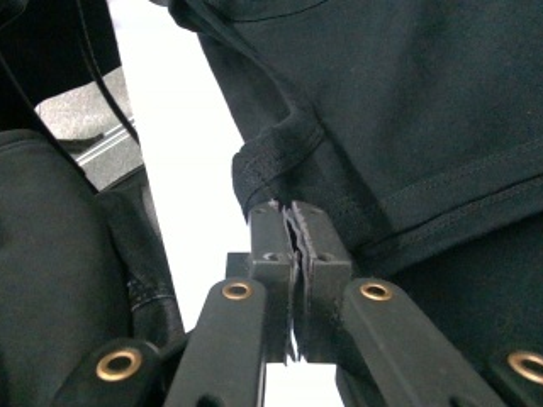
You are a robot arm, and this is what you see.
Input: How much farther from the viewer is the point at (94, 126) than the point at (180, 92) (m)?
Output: 1.156 metres.
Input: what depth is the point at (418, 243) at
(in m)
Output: 0.127 metres.
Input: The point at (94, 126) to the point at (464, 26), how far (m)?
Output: 1.468 metres.
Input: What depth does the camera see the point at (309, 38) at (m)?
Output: 0.214 metres.
